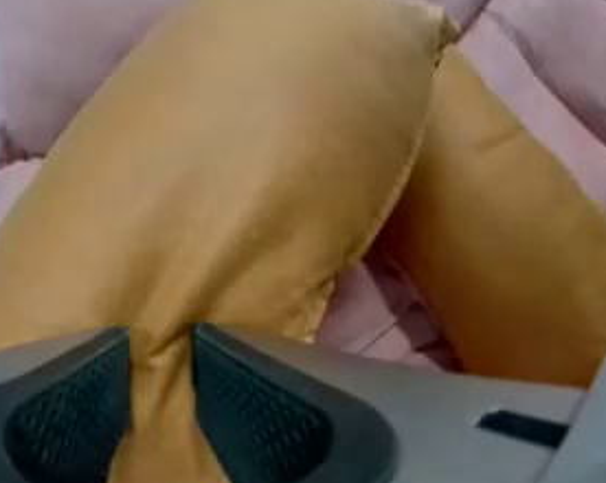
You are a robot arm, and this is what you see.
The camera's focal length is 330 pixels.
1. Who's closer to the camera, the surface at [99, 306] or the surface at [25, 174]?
surface at [99, 306]
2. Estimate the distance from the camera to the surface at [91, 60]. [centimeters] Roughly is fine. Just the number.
16
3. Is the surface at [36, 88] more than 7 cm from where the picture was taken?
yes
